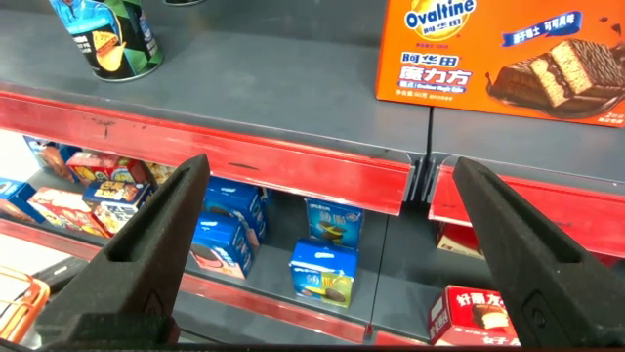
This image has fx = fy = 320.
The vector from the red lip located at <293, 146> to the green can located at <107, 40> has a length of 191 mm.
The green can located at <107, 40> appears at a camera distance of 274 mm.
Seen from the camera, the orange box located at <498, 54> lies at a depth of 213 mm.
